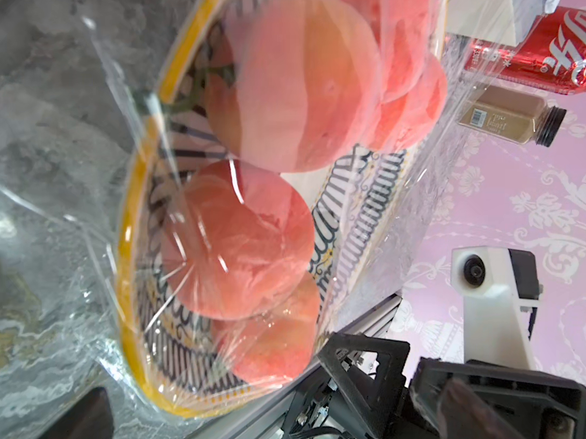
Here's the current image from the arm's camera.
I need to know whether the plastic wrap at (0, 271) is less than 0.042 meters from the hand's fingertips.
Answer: no
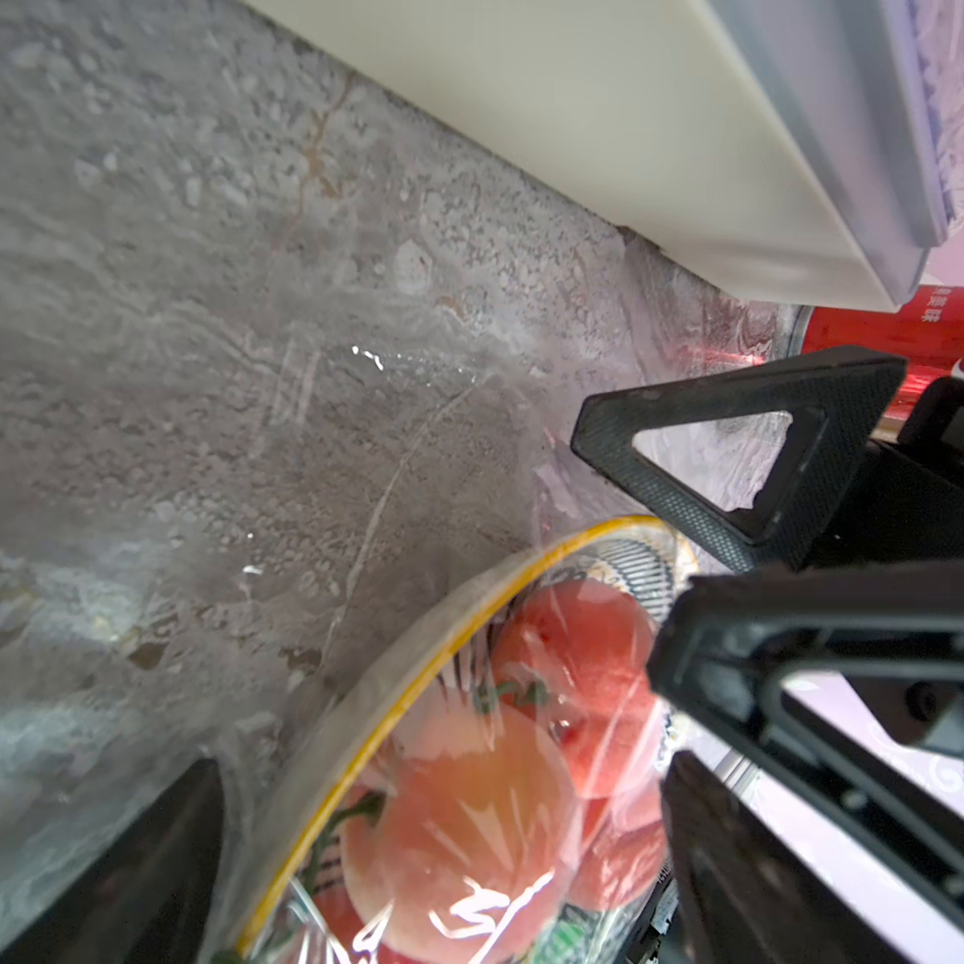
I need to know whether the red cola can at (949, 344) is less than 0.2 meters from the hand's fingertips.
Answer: no
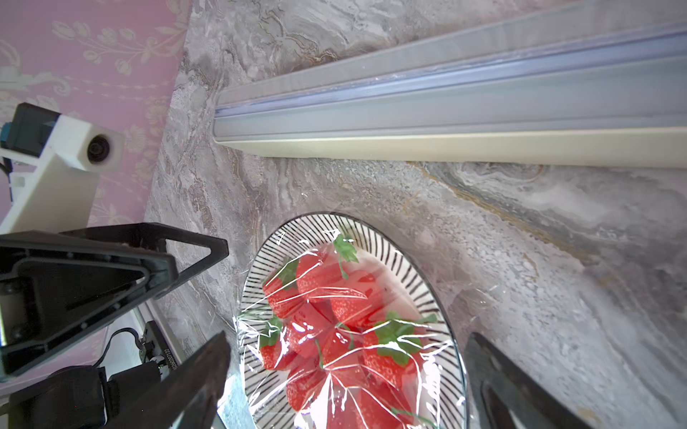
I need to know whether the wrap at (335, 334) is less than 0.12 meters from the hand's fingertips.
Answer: yes
